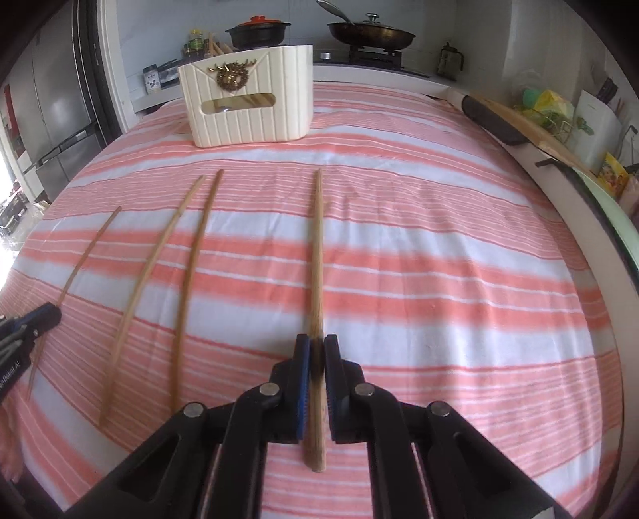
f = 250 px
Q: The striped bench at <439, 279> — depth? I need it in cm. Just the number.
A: 15.0
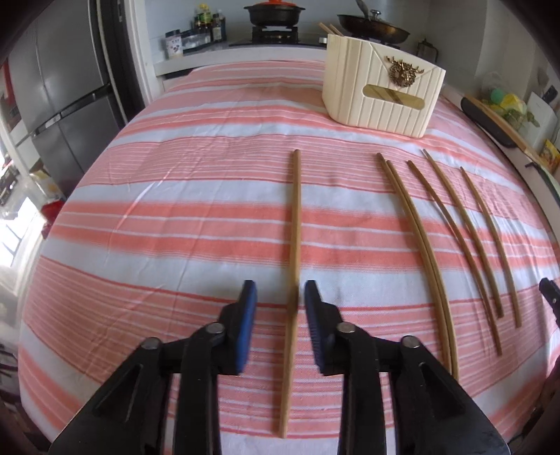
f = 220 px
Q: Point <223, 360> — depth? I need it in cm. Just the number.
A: 6.9
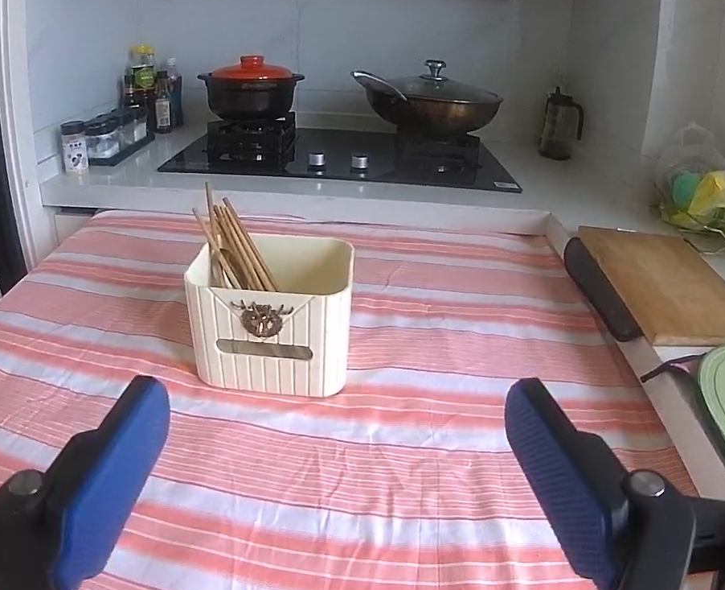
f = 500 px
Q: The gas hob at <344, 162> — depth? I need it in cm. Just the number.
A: 103.2
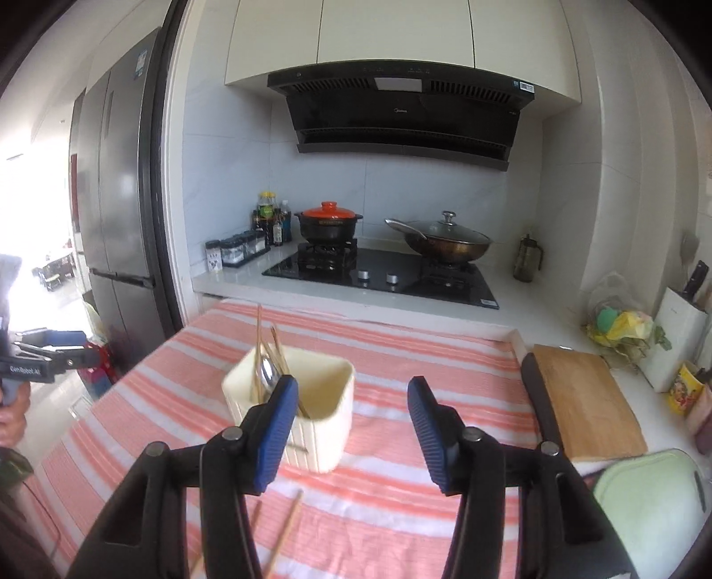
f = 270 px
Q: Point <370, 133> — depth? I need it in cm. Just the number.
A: 91.9
